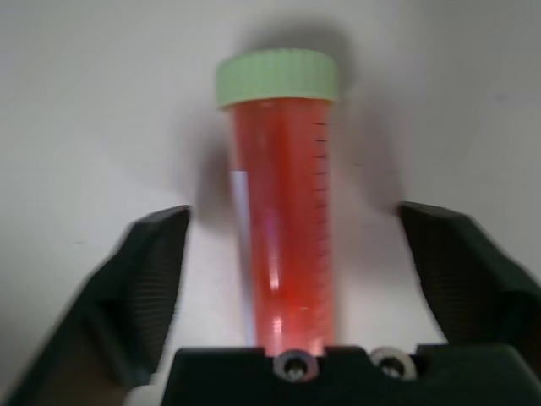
Q1. Looking at this photo, what's the depth of the point at (259, 45), in millimetres? Format: JSON
A1. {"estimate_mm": 107}

Q2. Camera distance of the point at (151, 359), in millimetres? Format: JSON
A2. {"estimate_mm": 72}

Q3. What's the camera depth reading for the point at (95, 128), in millimetres? Format: JSON
A3. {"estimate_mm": 119}

Q4. What's the camera depth reading for the point at (115, 283), in millimetres? Format: JSON
A4. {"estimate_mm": 64}

Q5. What depth would a depth sensor at the camera report for the point at (94, 200), in millimetres? Format: JSON
A5. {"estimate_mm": 122}

